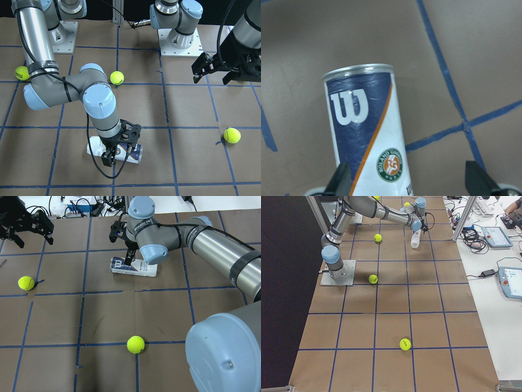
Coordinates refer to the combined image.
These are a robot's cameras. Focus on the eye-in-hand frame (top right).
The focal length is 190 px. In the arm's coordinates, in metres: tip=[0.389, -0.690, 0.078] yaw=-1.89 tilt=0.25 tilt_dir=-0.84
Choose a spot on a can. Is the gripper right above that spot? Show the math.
Can: at (364, 134)
Spot straight below the gripper: (401, 160)
Offset right in the picture ~ -0.035 m
Offset up in the picture ~ 0.026 m
Picture right, in the arm's axes = (cos(yaw), sin(yaw)) = (cos(-1.89), sin(-1.89)) = (-0.314, -0.949)
Picture up, in the arm's axes = (-sin(yaw), cos(yaw)) = (0.949, -0.314)
Move = offset right * picture right + offset up * picture up = -0.035 * (-0.314, -0.949) + 0.026 * (0.949, -0.314) = (0.036, 0.025) m
New position = tip + move = (0.389, -0.690) + (0.036, 0.025) = (0.425, -0.665) m
Length of the move = sqrt(0.036**2 + 0.025**2) = 0.044 m
Lined up (within 0.02 m)? 0.044 >= 0.02, so no
